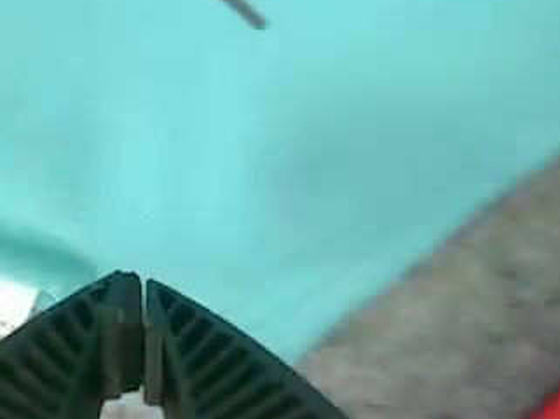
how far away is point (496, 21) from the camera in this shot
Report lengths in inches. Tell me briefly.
The distance between the lens and point (496, 21) is 7.2in.

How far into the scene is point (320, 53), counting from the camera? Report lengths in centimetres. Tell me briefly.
The z-distance from the camera to point (320, 53) is 18.0cm.

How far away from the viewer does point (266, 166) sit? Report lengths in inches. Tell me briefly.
Seen from the camera, point (266, 166) lies at a depth of 7.5in.

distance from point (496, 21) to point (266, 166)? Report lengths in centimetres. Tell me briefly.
The distance from point (496, 21) to point (266, 166) is 6.2cm.

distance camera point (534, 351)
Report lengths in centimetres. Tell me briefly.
The camera sees point (534, 351) at a depth of 22.4cm.

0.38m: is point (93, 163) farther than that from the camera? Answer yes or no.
No.

